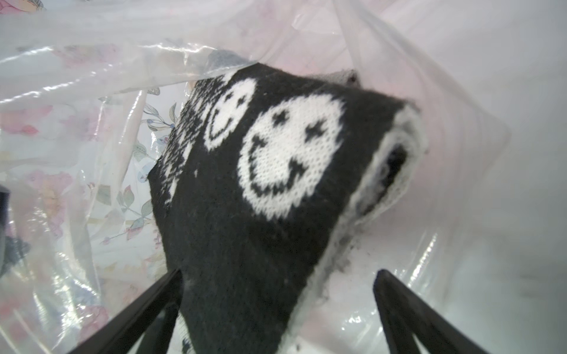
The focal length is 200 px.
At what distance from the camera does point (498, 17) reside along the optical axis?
0.425 feet

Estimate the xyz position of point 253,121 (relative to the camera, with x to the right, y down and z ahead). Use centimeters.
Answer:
(-1.6, -3.2, 13.8)

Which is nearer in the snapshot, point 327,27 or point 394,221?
point 394,221

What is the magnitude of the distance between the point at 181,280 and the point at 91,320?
0.614m

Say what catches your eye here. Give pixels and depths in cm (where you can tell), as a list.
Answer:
- vacuum bag (91, 91)
- black knitted blanket (245, 214): 10.8 cm

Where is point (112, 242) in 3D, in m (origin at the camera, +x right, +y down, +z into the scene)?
(-0.414, 0.172, 0.498)

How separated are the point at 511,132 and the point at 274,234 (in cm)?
14.4

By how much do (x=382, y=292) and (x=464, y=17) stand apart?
0.188 metres

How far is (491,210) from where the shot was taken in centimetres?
11.0

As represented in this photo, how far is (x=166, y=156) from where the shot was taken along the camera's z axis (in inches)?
11.02

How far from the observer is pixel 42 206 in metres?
0.427

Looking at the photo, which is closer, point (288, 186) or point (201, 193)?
point (288, 186)

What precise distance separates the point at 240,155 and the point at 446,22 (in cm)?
18.6

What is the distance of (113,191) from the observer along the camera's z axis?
50.2 cm

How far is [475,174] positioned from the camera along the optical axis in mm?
119

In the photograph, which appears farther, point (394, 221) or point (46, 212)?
point (46, 212)

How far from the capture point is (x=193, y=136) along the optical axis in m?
0.231

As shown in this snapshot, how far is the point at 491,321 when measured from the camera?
10.1cm
